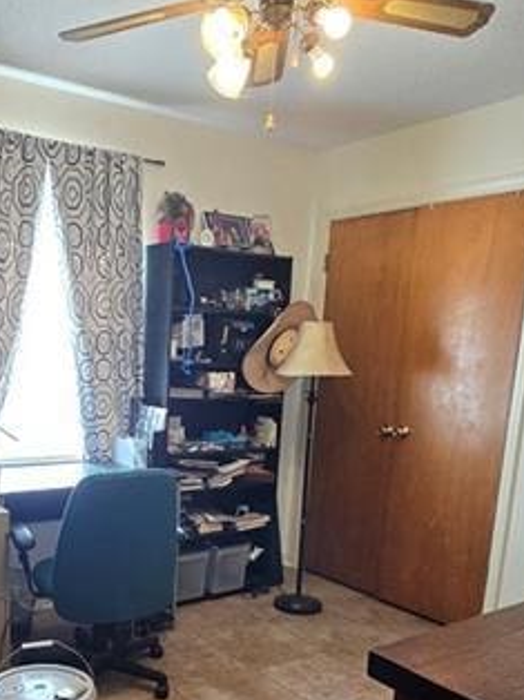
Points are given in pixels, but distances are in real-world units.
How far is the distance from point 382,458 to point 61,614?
2.14 meters

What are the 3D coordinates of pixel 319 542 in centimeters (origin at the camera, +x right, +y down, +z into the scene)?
(34, 121, 415)

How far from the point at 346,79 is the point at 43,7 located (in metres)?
1.29

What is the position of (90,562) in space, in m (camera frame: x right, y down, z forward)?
(-0.62, 0.77, 2.31)

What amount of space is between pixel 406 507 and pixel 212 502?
1.06 metres

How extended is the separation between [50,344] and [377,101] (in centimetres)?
190

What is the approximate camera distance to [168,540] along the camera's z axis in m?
2.49

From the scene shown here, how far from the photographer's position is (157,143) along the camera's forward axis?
12.3 feet

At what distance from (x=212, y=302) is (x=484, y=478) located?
166 centimetres

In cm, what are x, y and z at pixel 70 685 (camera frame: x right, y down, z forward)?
(-57, 100, 183)

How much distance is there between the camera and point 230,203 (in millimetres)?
4064

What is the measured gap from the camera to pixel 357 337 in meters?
4.08

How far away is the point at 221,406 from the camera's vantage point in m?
4.02

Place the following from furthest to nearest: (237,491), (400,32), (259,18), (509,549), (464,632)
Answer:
(237,491) > (509,549) > (400,32) > (259,18) > (464,632)

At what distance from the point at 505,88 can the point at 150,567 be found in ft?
8.43

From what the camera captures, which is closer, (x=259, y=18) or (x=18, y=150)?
(x=259, y=18)

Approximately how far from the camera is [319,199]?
439 cm

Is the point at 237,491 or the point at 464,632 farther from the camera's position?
the point at 237,491

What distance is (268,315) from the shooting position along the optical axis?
405 cm

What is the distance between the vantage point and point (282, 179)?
4.30 meters

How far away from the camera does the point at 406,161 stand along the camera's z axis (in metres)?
3.98

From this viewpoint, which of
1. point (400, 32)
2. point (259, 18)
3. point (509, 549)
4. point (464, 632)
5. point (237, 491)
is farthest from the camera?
point (237, 491)

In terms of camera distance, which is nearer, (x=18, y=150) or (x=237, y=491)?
(x=18, y=150)
